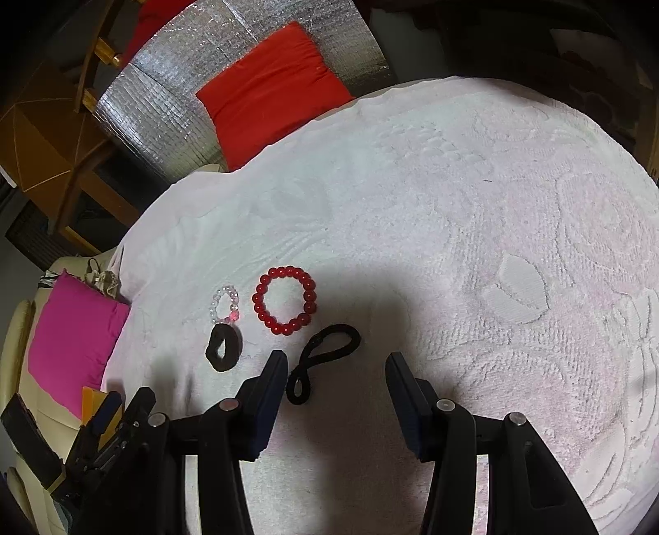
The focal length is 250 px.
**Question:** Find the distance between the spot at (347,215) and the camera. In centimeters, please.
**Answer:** about 22.9cm

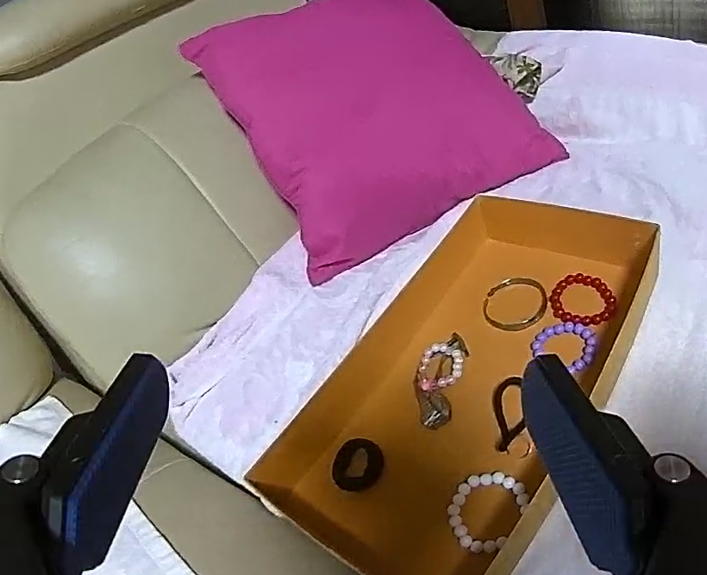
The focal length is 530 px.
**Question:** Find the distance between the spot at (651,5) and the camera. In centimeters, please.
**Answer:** about 95.3cm

